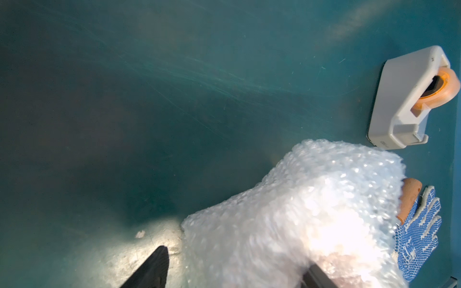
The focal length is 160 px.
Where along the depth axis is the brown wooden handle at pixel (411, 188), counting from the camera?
25 cm.
